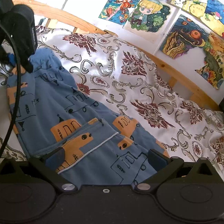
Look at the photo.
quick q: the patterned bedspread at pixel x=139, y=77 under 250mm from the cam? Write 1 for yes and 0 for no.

0

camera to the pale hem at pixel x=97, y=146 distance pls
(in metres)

0.170m

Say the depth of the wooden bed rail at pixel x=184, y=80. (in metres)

0.731m

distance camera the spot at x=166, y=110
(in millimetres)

497mm

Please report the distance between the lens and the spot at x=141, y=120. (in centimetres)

33.3cm

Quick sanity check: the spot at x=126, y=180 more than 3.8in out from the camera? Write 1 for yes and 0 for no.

1

